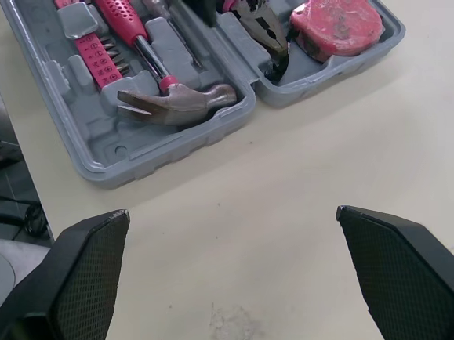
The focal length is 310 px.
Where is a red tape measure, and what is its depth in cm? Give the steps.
Location: (336, 19)
Edges: (292, 30), (383, 30)
Span in pixels = 383 - 292 = 91 px
Real span ≈ 6.3 cm
Distance = focal length × real span / span in pixels = 310 × 6.3 / 91 = 21.5 cm
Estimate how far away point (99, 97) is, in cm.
20.4
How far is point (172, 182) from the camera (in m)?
0.195
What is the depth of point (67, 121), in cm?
18.8
